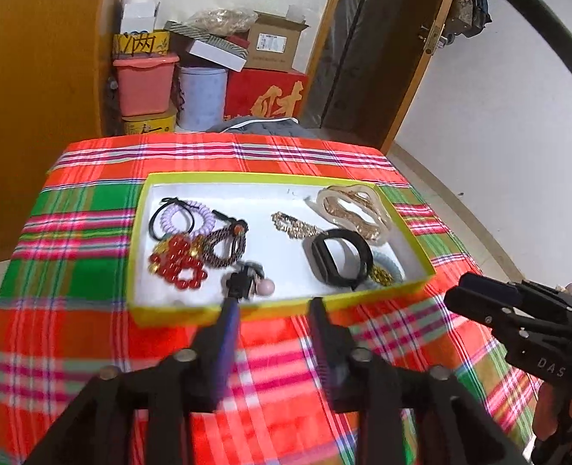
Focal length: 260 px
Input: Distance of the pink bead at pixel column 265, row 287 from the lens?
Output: I'd say 20.6 cm.
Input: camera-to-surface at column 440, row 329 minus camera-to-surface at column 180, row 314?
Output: It's 7.2 cm deeper.
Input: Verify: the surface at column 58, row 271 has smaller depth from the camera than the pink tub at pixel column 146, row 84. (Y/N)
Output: Y
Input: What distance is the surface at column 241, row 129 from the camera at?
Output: The surface at column 241, row 129 sits about 88.4 cm away.
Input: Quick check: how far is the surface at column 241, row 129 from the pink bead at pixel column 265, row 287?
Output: 80.5 cm
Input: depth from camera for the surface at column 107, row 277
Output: Looks like 18.3 cm.
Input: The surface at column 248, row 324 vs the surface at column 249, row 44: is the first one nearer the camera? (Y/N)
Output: Y
